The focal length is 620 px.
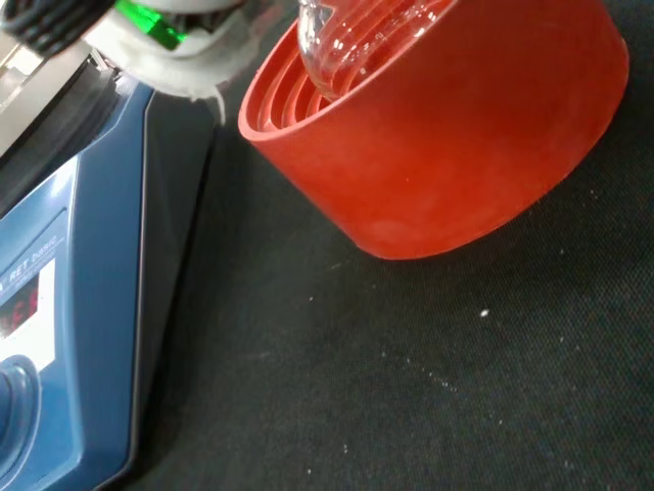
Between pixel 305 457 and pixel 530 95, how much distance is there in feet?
0.316

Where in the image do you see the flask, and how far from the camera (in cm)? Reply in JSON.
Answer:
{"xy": [353, 35], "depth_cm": 16.0}

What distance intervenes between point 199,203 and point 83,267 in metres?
0.117

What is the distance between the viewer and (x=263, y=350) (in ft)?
0.617

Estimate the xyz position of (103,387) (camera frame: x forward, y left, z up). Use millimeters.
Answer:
(181, 65, -41)

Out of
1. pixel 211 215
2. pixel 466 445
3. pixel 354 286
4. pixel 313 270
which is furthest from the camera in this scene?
pixel 211 215

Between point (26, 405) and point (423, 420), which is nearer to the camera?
point (423, 420)

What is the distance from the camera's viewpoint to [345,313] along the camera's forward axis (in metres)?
0.172

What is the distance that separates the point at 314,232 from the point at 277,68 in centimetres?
5.5

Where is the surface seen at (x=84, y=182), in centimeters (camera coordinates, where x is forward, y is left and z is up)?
(22.9, 8.9, 2.3)

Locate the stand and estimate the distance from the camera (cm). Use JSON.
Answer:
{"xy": [460, 134], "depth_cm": 13.6}

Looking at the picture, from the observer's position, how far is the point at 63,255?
206 mm

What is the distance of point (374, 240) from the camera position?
0.168m

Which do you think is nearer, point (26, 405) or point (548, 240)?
point (548, 240)

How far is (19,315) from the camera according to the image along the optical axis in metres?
0.209

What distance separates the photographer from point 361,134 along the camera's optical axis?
13.6 centimetres

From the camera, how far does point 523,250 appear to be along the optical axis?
141 mm

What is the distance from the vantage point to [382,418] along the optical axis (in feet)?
0.451

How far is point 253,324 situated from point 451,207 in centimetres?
8.3
